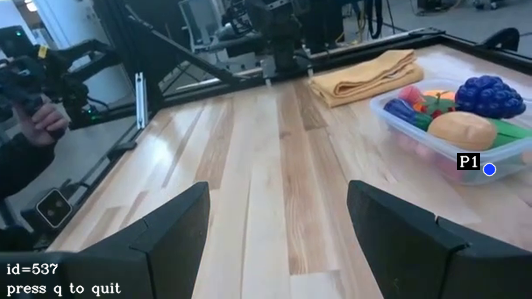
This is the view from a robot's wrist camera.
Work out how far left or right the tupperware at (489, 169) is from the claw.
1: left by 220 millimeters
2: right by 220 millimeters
2: right by 220 millimeters

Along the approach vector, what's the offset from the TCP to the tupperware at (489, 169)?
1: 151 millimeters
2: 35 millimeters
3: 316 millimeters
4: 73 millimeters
1: 151 millimeters

